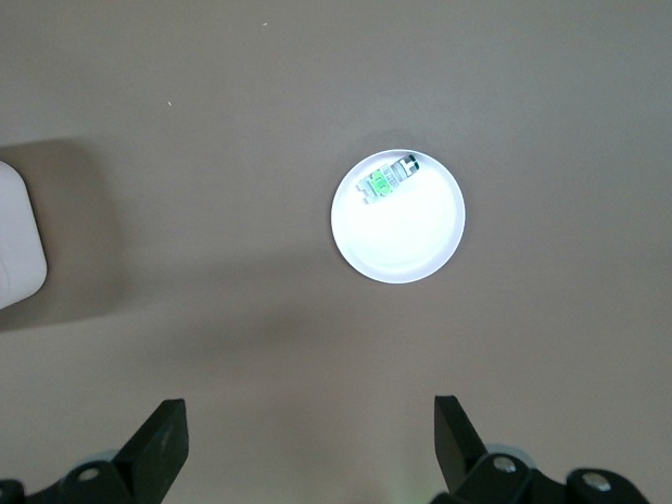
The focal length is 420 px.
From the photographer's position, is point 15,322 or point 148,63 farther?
point 15,322

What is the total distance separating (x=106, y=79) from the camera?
1.878 feet

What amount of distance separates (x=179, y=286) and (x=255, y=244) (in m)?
0.13

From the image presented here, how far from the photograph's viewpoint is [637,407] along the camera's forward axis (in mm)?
645

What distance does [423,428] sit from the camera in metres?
0.65

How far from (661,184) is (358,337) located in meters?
0.49

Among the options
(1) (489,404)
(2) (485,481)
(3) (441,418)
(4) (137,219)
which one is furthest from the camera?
(1) (489,404)

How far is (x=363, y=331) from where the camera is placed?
24.70 inches

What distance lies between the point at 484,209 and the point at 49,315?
0.66 meters

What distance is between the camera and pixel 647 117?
0.58 meters

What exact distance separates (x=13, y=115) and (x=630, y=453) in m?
1.05

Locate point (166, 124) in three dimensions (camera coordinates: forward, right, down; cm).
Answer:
(58.2, -23.5, -17.7)

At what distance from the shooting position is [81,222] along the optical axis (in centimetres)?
60.3

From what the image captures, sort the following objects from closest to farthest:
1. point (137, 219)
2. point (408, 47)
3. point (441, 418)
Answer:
point (441, 418) → point (408, 47) → point (137, 219)

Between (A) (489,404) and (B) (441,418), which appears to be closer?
(B) (441,418)

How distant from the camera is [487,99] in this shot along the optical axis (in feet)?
1.88

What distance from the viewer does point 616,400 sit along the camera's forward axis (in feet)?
2.11

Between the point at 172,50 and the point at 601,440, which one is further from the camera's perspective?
the point at 601,440

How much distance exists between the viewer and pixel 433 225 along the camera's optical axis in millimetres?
598

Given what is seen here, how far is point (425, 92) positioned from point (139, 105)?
0.39 metres

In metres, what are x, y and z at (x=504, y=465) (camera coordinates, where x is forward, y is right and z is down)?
(0.103, 0.042, 0.053)

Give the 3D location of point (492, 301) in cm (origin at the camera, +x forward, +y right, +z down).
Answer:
(61.9, 23.2, 7.3)

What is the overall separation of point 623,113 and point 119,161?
708 millimetres
